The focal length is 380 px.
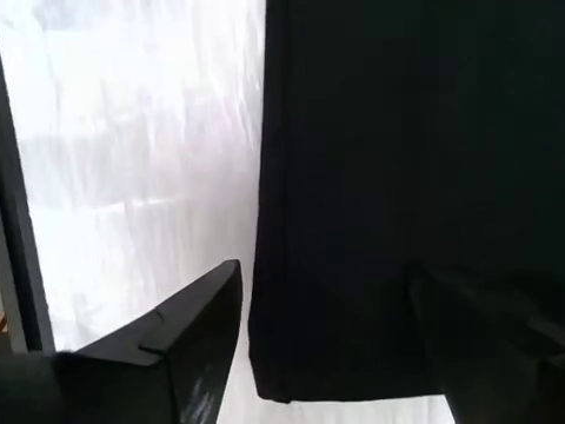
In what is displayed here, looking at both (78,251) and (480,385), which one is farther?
(78,251)

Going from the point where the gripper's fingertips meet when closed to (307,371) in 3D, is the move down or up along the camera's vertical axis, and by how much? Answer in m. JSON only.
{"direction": "down", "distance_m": 0.031}

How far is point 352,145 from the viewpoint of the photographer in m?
0.109

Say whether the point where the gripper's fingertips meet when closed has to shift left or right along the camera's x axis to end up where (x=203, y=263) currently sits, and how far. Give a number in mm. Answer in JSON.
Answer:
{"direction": "left", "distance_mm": 37}

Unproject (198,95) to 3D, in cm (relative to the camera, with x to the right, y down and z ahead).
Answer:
(-2.4, -3.4, 11.1)

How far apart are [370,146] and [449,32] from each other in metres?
0.037

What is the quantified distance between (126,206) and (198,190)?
0.024m

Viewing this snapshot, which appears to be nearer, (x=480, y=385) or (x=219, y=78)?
(x=480, y=385)

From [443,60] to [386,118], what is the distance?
0.022m

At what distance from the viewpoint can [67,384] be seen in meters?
0.040

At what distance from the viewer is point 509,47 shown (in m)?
0.102

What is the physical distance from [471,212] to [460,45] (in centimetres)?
4.6

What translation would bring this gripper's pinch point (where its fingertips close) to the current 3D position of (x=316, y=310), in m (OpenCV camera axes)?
(-0.002, 0.011, 0.007)

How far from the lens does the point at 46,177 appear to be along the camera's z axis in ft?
0.394

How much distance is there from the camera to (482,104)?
0.104 meters

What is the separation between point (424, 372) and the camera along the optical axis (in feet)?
0.374

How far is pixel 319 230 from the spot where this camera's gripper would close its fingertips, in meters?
0.014

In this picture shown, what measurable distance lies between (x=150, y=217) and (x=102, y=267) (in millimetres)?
23

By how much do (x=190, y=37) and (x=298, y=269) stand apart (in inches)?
2.92

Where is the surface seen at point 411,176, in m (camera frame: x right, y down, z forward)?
(0.037, -0.010, 0.109)

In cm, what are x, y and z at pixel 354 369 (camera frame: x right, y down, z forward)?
(2.2, 4.8, 11.6)

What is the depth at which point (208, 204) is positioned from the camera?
0.376ft

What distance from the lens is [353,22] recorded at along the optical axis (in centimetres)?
10.6

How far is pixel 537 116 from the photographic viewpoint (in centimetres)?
10.3

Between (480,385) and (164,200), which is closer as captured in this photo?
(480,385)
